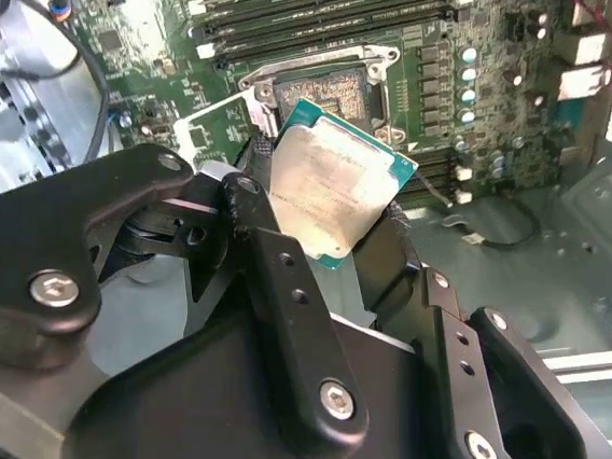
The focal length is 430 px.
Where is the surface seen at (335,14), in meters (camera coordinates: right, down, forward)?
(0.017, -0.126, 0.246)

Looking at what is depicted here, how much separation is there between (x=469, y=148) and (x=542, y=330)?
0.131m

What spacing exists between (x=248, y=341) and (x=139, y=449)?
0.026 m

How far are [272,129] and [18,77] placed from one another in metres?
0.173

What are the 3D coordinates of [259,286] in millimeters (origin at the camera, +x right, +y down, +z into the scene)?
(-9, 10, 80)

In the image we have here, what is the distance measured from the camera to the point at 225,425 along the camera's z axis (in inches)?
2.31

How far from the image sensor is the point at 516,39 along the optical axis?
249 millimetres

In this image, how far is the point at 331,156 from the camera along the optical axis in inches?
5.31

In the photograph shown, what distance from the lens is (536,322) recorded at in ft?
0.772

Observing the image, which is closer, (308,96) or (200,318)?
(200,318)

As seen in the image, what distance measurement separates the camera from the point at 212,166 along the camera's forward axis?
123 mm

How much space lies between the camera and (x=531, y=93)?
27.5 cm

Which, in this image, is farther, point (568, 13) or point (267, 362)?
point (568, 13)

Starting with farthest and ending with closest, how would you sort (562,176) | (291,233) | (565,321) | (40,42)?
(562,176)
(40,42)
(565,321)
(291,233)

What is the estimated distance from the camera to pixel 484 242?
0.955 ft

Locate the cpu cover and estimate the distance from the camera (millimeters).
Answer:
(323,93), 273 millimeters

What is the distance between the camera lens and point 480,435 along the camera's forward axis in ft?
0.233

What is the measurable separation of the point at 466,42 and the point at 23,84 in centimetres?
29.1
